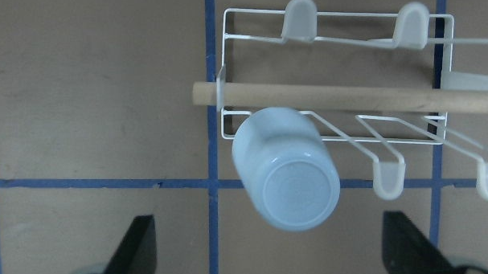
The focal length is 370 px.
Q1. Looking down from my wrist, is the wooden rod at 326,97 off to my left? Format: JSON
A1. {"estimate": false}

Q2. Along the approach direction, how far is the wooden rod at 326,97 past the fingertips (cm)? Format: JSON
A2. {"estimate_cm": 6.2}

